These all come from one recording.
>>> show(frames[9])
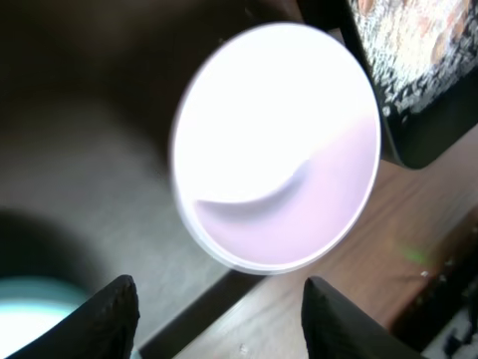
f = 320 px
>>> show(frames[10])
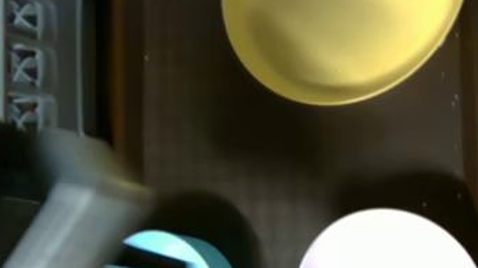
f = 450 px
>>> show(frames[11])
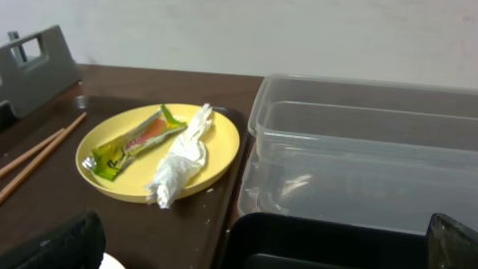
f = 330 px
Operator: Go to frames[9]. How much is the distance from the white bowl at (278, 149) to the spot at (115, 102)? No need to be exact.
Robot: ~10 centimeters
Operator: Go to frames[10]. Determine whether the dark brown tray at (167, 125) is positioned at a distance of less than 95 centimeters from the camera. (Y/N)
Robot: Y
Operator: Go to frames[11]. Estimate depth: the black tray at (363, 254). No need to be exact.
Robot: ~26 centimeters
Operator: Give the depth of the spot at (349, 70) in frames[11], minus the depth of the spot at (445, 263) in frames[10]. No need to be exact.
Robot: 31 centimeters
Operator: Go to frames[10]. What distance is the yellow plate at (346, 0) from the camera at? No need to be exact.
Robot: ~33 centimeters
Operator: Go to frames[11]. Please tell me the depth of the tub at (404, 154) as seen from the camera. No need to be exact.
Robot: ~33 centimeters
